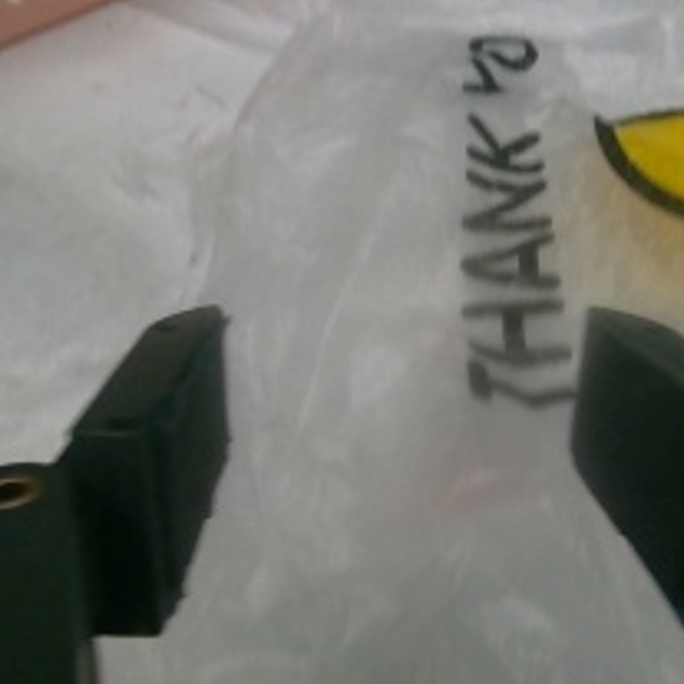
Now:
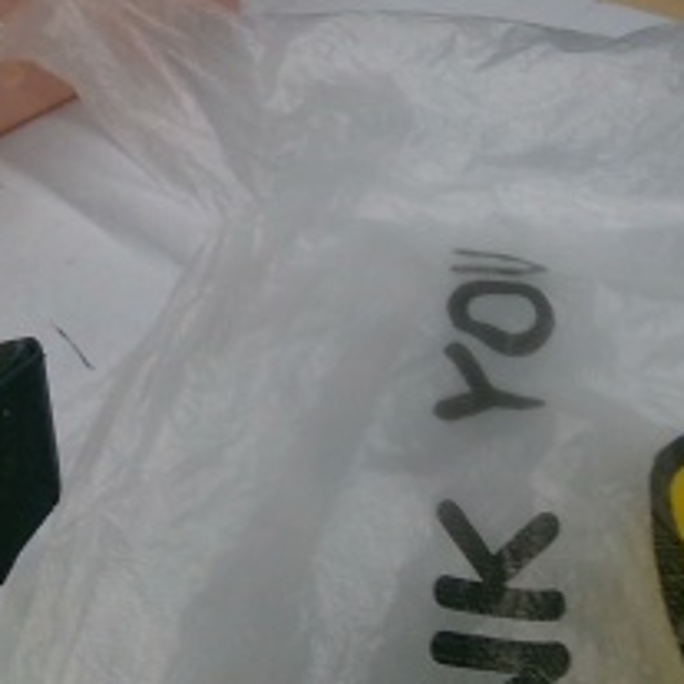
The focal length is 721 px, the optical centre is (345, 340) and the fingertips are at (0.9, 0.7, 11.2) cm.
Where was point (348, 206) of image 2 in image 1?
[395, 20]
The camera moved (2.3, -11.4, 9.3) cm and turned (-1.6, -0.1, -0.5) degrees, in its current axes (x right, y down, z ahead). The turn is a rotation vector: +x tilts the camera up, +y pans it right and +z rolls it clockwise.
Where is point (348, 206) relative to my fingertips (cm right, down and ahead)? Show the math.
In image 1: (395, 20)
Lens distortion: small
With the camera's turn undone = (395, 20) rotated by (1.6, 0.1, 0.5) degrees = (400, -4)
Shift in y = -4 − 206 = -210 px
Pixels from centre = -4 − 340 = -344 px
Depth = (focal length × move down − pixels from centre × move ahead) ÷ shift = (721 × (-11.4) − (-344) × 9.3) ÷ (-210) = (-8219.4 − (-3199.2)) ÷ (-210) = -5020.2 ÷ (-210) = 23.9 cm
Right of the camera = (x − centre x) × depth ÷ focal length = (348 − 345) × 23.9 ÷ 721 = 0.1 cm
Down from the camera = (y − centre y) × depth ÷ focal length = (206 − 340) × 23.9 ÷ 721 = -4.4 cm
Offset = (right, down, depth) − fingertips = (0.1, -4.4, 23.9) − (0.9, 0.7, 11.2) = (-0.8, -5.1, 12.7) cm
Would closing now pinch that exact spot? no
